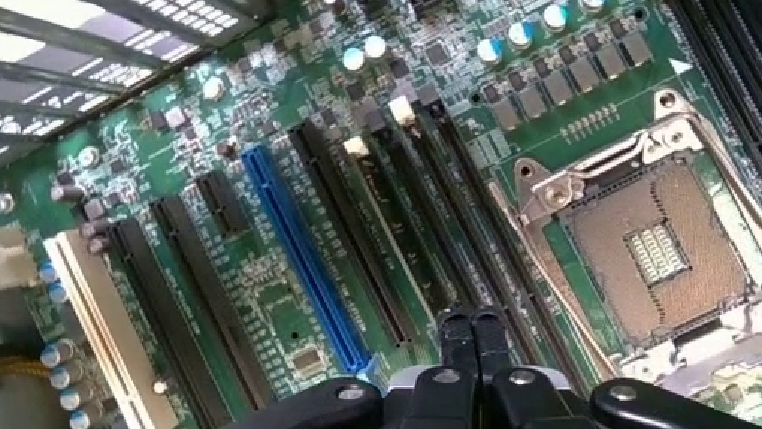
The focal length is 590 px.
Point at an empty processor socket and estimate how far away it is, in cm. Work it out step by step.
Pixel: (658, 248)
Endpoints: (622, 181), (694, 326)
Size in the image = sqrt((694 - 622)**2 + (326 - 181)**2) = 162 px
True size ~ 5.8 cm
Distance = focal length * true size / size in the image = 590 * 5.8 / 162 = 21.1 cm
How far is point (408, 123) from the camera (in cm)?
20.6
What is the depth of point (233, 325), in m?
0.225
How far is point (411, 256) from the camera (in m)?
0.213
